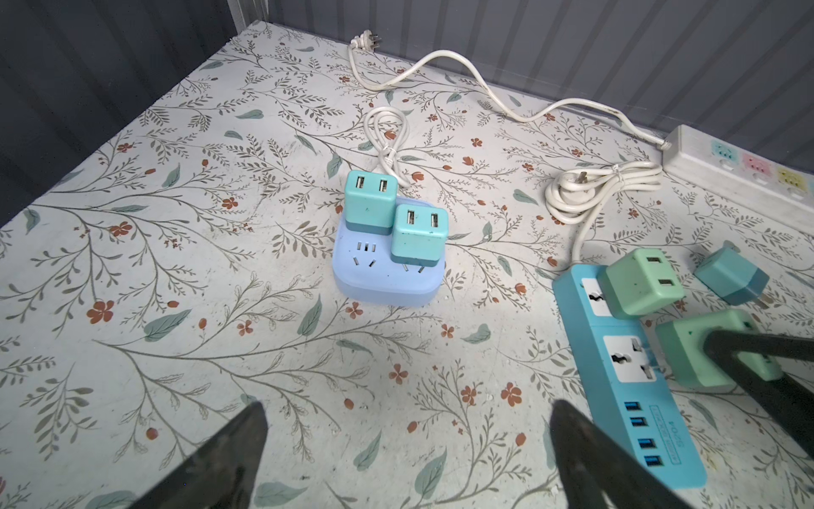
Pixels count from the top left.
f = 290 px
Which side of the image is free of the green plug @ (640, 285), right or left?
left

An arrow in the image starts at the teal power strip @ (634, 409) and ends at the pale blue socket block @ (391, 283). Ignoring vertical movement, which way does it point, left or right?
left

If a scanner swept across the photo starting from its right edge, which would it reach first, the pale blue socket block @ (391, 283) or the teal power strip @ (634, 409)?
the teal power strip

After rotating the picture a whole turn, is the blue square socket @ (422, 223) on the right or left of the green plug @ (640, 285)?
left

